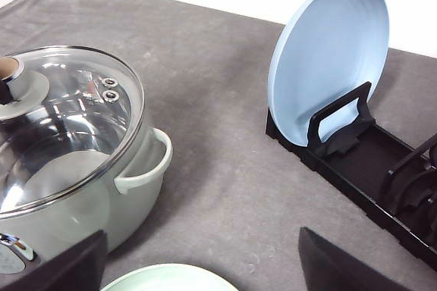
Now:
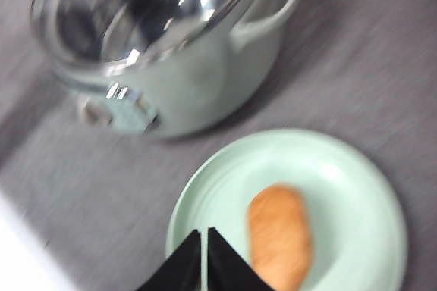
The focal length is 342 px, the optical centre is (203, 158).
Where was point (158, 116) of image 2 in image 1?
[36, 257]
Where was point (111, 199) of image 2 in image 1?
out of view
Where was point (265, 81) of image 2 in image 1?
[149, 214]
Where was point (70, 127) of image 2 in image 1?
out of view
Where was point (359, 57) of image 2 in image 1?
[227, 194]
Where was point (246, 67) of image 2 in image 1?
[130, 206]
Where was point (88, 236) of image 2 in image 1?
out of view
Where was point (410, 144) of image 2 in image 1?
[272, 271]
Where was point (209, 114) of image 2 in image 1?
hidden
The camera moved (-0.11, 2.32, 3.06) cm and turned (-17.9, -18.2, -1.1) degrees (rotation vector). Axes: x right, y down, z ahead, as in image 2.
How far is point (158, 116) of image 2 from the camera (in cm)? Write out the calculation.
Same point in image 1: (36, 257)
Lens distortion: small
Without the rotation = (36, 257) rotated by (17.9, 18.2, 1.1) degrees = (159, 141)
Disparity in y = 141 - 116 = 25 px
Pixels from centre = 141 - 158 = -17 px
Depth = (focal length * move down - pixels from centre * move ahead) / disparity = (342 * 2.32 - (-17) * 3.06) / 25 = (793.44 - (-52.02)) / 25 = 845.46 / 25 = 33.8 cm
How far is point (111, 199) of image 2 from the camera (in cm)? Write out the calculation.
Same point in image 1: out of view, so can't triangulate
Depth by eye ≈ 39.7 cm
